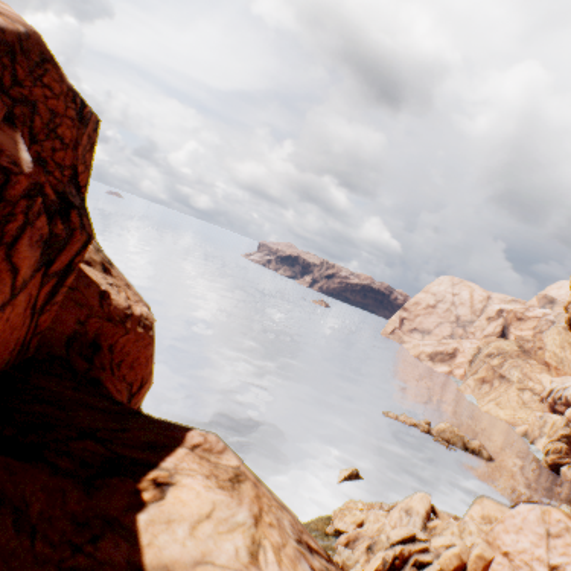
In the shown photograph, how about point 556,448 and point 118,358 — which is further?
point 556,448

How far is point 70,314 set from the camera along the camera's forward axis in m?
17.1

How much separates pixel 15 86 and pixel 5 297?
4.82 meters

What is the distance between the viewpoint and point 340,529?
39025 millimetres

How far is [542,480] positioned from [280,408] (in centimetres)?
4294

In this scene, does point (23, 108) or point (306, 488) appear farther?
point (306, 488)

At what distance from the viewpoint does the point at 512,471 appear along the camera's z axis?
242 feet

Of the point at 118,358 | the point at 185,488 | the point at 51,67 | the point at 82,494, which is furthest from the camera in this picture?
the point at 118,358

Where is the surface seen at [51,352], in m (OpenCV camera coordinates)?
(-7.27, 1.98, 16.08)

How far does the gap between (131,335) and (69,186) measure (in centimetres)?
865

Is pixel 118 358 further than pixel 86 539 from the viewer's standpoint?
Yes

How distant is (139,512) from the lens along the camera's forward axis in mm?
9111

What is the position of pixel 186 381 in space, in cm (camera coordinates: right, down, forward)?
(-1177, 1123, 6171)

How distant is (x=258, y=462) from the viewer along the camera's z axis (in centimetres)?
4845

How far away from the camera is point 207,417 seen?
177 ft

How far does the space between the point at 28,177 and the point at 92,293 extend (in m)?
9.61

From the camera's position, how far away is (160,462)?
10579mm

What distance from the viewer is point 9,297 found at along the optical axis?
396 inches

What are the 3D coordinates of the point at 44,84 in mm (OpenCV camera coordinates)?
(-5824, -4943, 11773)

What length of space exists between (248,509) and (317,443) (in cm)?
4962

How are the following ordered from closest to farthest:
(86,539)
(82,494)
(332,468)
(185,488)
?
1. (86,539)
2. (82,494)
3. (185,488)
4. (332,468)

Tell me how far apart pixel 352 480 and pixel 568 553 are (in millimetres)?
24674

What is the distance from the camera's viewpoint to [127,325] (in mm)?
19743
